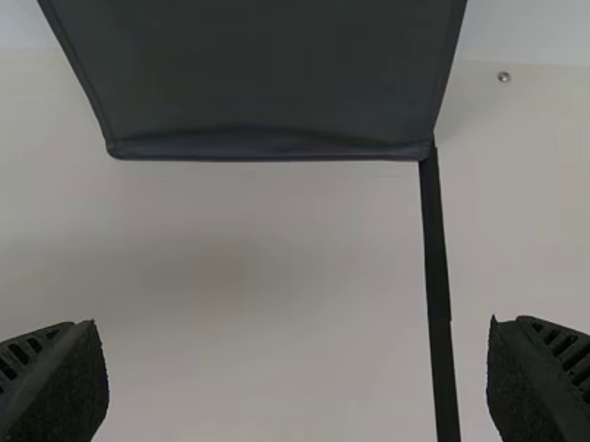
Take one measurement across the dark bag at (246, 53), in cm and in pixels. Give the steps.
Real size ≈ 28.9 cm
Opposite edges: (66, 53), (453, 53)
Size in the image = 453 − 66 = 387 px
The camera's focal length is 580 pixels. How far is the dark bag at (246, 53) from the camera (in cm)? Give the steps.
Depth = focal length × real size / size in the image = 580 × 28.9 / 387 = 43.3 cm
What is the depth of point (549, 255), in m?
0.50
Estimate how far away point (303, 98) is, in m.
0.46
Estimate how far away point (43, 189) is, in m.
0.51
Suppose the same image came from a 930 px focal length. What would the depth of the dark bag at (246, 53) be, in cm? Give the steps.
Depth = focal length × real size / size in the image = 930 × 28.9 / 387 = 69.4 cm
